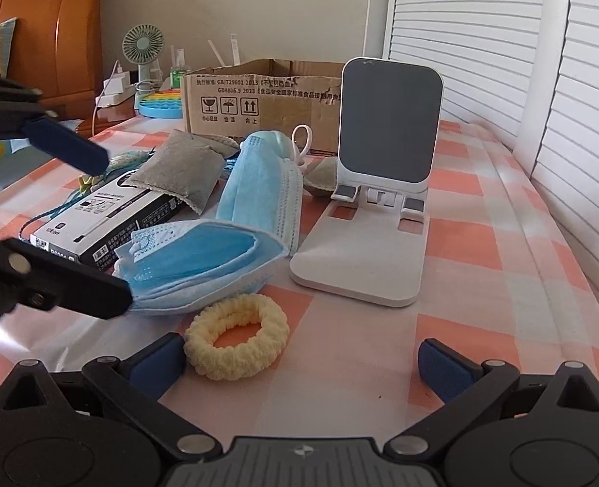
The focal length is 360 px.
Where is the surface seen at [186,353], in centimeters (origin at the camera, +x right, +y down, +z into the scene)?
(-4.7, 4.5, 14.0)

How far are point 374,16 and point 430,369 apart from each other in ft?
3.794

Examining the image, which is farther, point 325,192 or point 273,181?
point 325,192

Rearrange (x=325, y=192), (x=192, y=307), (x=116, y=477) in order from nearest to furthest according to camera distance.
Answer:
(x=116, y=477) < (x=192, y=307) < (x=325, y=192)

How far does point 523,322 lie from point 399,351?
81 millimetres

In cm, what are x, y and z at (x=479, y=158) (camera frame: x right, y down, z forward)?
(21.8, -10.5, 39.3)

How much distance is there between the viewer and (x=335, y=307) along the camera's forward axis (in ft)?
0.599

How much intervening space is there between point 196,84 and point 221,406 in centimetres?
34.1

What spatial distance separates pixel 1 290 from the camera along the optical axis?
0.254 ft

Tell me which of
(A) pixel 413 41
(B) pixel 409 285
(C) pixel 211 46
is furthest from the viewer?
(C) pixel 211 46

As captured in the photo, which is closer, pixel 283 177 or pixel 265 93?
pixel 283 177

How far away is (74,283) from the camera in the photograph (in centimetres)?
10.2

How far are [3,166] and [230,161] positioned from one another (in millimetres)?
641

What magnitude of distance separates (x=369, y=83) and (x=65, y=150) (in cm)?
17.9

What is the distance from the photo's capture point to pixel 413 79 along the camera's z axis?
198mm

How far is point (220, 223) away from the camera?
17.0 centimetres

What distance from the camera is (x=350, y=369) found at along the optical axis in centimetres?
14.9

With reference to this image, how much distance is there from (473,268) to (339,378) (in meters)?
0.122

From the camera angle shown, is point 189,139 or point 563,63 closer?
point 189,139

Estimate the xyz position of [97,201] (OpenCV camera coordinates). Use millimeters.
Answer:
(-149, -32, 236)

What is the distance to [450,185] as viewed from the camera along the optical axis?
32.0 centimetres

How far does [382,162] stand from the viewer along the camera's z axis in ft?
0.775

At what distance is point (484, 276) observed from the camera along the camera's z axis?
0.670 feet
